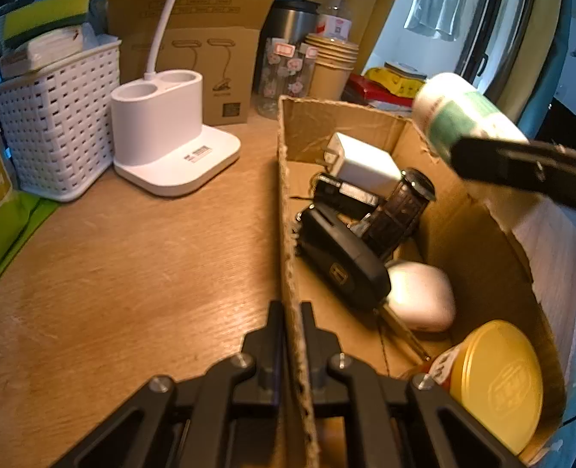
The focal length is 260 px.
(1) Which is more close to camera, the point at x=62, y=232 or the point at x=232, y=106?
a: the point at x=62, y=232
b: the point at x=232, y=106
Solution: a
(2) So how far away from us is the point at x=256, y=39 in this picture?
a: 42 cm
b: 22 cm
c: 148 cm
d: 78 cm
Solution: b
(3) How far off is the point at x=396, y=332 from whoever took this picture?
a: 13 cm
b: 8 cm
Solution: a
